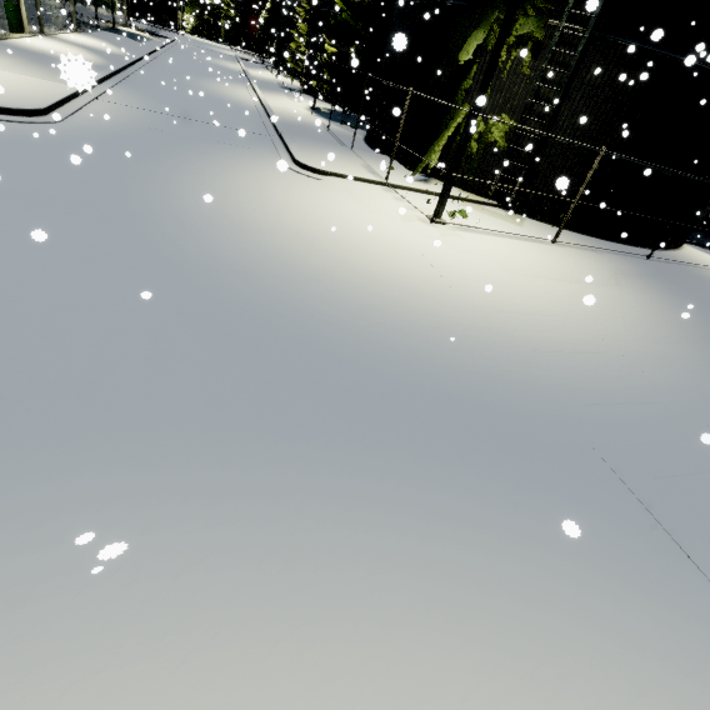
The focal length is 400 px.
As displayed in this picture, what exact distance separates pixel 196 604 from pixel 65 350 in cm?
339

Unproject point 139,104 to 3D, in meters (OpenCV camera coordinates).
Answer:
(-8.80, -10.25, 16.33)

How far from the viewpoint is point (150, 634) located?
2.83 meters

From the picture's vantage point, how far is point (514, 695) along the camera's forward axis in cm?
304

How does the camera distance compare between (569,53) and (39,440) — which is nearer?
(39,440)

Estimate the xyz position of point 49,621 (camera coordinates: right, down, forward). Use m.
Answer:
(-2.07, 1.80, 2.76)

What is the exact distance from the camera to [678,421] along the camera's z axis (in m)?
6.73

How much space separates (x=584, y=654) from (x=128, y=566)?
380cm

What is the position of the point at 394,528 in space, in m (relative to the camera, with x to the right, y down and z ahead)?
(0.38, 1.68, 3.91)

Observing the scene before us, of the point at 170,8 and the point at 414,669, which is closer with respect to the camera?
the point at 414,669

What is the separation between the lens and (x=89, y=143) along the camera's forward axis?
10950 millimetres

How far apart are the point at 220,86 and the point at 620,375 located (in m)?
29.9

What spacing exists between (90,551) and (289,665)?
1.74 meters

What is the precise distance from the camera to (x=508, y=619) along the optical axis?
3.48 m

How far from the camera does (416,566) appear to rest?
365cm

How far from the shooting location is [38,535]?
3150mm

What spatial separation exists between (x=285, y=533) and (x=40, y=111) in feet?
47.2

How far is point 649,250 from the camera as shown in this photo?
672 inches

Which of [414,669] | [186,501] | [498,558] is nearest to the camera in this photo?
[414,669]

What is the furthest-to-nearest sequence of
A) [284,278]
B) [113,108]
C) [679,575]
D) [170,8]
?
[170,8] > [113,108] > [284,278] > [679,575]

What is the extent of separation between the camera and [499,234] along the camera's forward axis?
43.4ft

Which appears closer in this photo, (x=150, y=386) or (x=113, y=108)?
(x=150, y=386)

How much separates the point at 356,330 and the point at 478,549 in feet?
12.2
